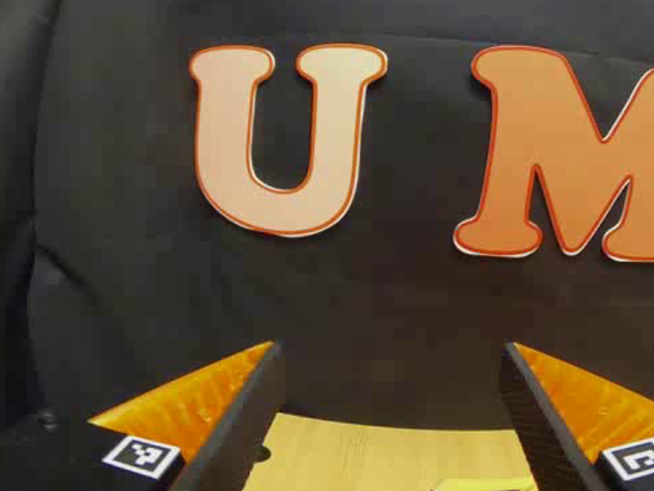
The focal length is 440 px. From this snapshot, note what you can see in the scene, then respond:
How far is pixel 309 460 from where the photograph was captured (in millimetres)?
639

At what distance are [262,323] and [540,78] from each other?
0.62m

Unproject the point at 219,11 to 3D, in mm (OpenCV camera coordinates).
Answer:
(-200, -432, 613)

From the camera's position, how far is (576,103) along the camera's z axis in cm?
45.2

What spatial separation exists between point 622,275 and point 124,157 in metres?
0.83

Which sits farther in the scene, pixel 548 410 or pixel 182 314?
pixel 182 314

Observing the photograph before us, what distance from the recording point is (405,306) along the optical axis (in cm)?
64.7

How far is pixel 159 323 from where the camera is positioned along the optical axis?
0.77 m

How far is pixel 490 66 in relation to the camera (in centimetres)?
48.5

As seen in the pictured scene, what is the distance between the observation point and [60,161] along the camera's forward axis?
0.66 m

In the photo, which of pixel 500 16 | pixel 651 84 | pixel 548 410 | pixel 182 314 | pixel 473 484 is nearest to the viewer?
pixel 548 410

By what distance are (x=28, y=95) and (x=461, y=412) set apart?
38.53 inches

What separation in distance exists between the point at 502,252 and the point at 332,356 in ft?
1.14

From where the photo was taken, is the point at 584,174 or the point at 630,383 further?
the point at 630,383

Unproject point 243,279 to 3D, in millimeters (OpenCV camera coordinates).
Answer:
(-144, 70, 732)

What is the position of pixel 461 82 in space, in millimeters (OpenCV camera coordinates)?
(177, -243, 514)

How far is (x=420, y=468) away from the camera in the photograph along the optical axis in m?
0.61

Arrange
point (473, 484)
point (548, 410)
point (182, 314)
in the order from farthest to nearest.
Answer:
point (182, 314), point (473, 484), point (548, 410)

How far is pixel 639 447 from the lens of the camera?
69 mm

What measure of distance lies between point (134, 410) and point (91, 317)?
746 mm

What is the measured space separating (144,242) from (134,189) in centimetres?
10.7

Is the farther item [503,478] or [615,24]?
[503,478]

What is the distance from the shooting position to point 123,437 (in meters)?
0.09
